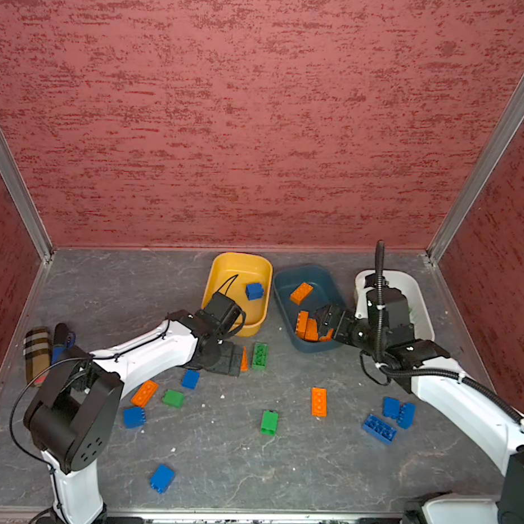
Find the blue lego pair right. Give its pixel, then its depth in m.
(404, 413), 0.897 m
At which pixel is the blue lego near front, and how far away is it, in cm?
(162, 476), 83.3 cm
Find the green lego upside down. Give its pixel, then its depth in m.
(261, 350), 1.003 m
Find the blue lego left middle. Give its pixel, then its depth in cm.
(134, 417), 88.9 cm
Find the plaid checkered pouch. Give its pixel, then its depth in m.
(37, 344), 0.991 m
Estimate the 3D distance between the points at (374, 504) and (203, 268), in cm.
72.2
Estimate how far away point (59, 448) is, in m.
0.48
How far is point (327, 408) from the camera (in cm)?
92.2
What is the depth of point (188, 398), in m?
0.94
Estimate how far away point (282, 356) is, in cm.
101.1
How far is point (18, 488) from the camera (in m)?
0.81
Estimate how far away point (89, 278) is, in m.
1.17
